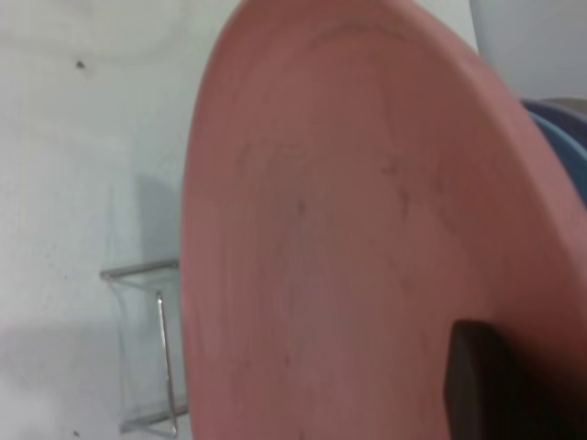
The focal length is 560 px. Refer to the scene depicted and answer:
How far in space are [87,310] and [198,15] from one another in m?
0.213

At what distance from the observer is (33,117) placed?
1.084 ft

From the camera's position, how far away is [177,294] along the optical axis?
0.351 meters

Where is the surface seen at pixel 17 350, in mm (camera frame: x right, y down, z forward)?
(-147, 69, 306)

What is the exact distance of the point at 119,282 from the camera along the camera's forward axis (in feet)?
1.105

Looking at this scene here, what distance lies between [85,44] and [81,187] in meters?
0.092

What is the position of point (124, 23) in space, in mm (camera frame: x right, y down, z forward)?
(-107, -131, 365)

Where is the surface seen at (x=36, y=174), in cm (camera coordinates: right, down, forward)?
(-14.6, -2.9, 32.6)

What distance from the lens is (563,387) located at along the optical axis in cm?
9.6

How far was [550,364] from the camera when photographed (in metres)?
0.098

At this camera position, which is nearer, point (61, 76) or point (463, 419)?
point (463, 419)

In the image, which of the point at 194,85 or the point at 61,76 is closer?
the point at 61,76

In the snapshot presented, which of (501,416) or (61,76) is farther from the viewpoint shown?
(61,76)

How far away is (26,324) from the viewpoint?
0.310 metres

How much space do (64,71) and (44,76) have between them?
1.2cm

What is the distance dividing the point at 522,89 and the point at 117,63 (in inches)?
14.41

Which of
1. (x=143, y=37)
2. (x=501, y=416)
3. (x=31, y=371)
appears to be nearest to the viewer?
(x=501, y=416)

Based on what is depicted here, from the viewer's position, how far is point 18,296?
31.1 centimetres

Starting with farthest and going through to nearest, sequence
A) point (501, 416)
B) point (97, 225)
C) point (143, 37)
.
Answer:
point (143, 37)
point (97, 225)
point (501, 416)

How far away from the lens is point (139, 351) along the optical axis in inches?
13.21

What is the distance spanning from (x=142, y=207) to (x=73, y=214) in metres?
0.040

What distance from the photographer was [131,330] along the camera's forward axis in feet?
1.100

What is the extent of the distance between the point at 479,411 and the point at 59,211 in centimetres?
29.1
